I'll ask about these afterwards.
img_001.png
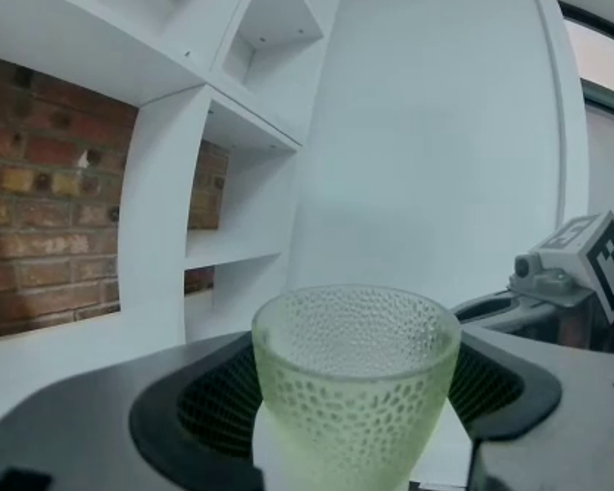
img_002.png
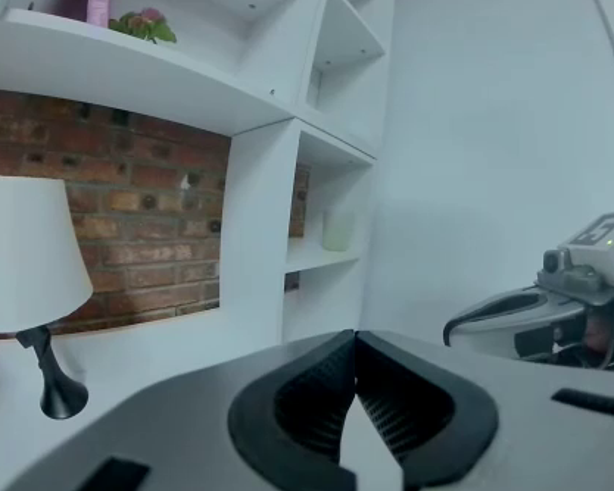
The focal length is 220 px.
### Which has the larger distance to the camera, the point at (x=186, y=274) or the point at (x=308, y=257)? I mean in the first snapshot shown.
The point at (x=308, y=257) is farther.

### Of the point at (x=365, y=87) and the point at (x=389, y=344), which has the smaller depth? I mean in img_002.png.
I'd say the point at (x=389, y=344).

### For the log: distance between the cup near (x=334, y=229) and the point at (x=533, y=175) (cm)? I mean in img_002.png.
My estimate is 55.8 cm.

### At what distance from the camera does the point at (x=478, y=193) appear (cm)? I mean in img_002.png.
It's 47.5 cm away.

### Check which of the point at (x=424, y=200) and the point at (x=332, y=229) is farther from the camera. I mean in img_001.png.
Farther: the point at (x=332, y=229)

